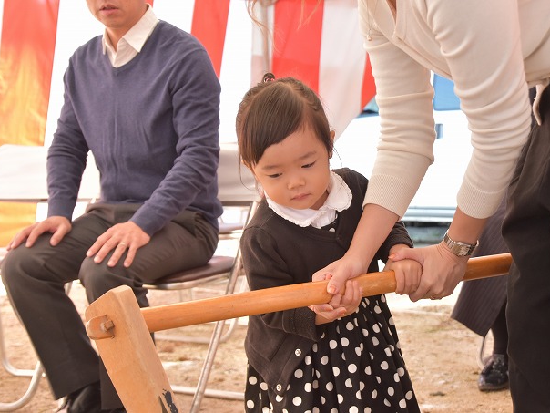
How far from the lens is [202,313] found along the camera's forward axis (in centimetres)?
111

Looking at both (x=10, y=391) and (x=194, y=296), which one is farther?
(x=194, y=296)

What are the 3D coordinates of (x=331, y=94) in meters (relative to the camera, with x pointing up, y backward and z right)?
(0.45, -3.19, 0.22)

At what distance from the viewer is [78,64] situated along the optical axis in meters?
2.44

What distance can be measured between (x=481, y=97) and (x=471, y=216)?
0.64 ft

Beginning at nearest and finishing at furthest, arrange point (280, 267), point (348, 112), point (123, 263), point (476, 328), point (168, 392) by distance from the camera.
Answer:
point (168, 392) < point (280, 267) < point (123, 263) < point (476, 328) < point (348, 112)

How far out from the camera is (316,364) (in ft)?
4.53

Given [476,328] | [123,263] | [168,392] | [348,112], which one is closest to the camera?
[168,392]

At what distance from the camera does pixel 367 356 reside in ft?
4.55

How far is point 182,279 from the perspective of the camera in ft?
6.81

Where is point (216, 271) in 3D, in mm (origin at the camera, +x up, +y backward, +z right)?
(-175, -2165, -159)

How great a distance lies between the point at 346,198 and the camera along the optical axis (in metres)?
1.43

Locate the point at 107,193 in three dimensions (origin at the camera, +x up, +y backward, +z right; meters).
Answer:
(0.04, -2.33, -0.49)

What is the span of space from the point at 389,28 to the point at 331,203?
34cm

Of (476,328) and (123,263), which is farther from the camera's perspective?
(476,328)

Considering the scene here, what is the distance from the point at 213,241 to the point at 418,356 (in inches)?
36.0

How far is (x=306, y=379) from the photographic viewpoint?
1.36 meters

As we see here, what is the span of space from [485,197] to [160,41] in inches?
55.6

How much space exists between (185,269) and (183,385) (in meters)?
0.61

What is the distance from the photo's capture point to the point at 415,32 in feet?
3.75

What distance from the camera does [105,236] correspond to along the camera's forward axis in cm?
207

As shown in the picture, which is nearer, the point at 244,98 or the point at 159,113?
the point at 244,98

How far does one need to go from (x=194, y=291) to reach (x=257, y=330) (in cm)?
235
